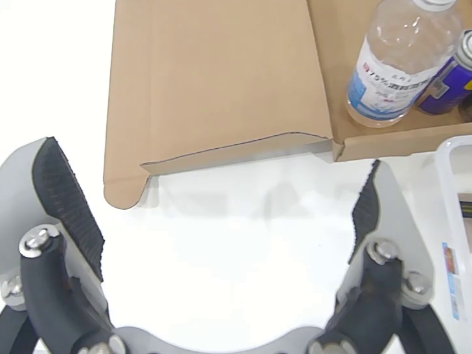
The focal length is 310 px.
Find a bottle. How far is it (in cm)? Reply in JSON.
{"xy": [415, 28], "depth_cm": 21.2}
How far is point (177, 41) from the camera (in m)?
0.400
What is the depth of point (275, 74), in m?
0.328
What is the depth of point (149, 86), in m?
0.400
